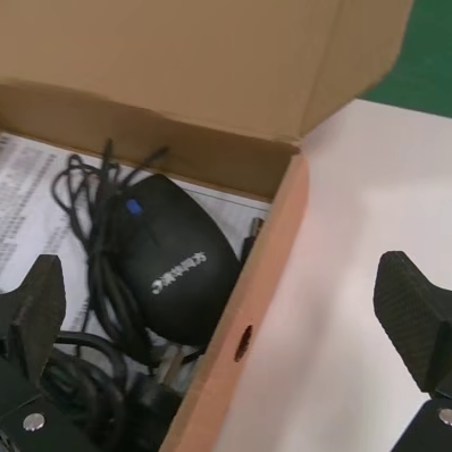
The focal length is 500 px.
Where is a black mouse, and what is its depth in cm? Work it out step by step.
Position in the image: (177, 262)
Endpoints: (128, 287), (223, 234)
Size in the image = √((223 - 128)² + (287 - 234)²) = 109 px
True size ≈ 5.5 cm
Distance from the camera = focal length · true size / size in the image = 500 · 5.5 / 109 = 25.2 cm
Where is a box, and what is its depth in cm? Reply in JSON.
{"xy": [198, 58], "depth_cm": 27.1}
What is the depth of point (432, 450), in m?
0.073
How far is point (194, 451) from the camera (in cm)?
22.0
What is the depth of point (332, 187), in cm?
28.9
